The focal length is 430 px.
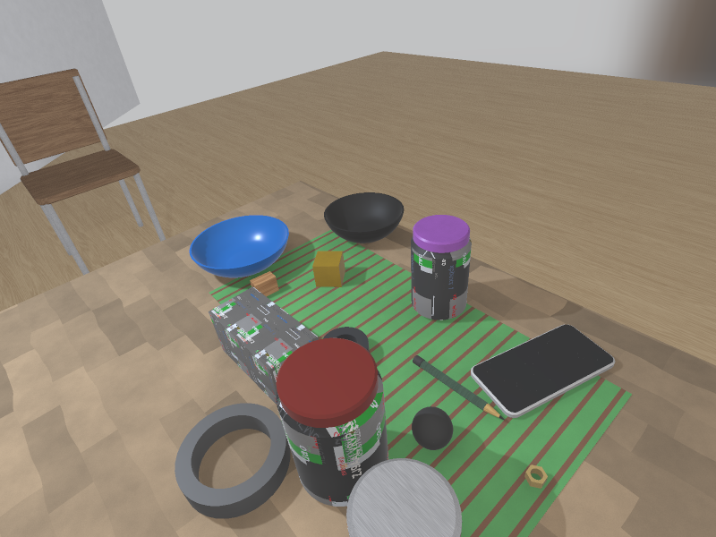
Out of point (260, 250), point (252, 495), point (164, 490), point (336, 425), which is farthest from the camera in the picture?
point (260, 250)

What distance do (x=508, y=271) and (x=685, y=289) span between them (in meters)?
0.664

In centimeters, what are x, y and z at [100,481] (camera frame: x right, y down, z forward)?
(-25.4, 21.0, 42.9)

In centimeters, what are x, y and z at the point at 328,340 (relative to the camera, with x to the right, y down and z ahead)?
(-2.5, 6.2, 37.3)

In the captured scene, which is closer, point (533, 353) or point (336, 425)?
point (336, 425)

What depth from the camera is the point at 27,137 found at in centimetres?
201.5

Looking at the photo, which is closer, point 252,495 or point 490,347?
point 252,495

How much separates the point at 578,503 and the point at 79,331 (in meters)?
0.641

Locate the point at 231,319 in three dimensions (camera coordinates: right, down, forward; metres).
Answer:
(-0.147, 0.059, 0.503)

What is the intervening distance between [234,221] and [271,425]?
0.414 meters

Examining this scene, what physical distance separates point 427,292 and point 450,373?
10.3 cm

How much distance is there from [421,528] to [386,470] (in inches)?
1.70

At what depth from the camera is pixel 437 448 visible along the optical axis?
0.410 m

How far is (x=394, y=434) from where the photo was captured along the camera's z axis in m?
0.442

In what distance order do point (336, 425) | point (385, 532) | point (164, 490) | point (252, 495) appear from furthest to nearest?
point (164, 490), point (252, 495), point (336, 425), point (385, 532)

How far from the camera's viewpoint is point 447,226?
0.522m

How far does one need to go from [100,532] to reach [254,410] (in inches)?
6.47

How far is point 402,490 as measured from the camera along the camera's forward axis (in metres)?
0.288

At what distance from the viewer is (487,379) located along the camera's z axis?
47.8 cm

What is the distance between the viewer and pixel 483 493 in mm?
388

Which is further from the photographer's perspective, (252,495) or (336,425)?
(252,495)

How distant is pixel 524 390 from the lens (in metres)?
0.462

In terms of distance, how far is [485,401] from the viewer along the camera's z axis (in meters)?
0.453
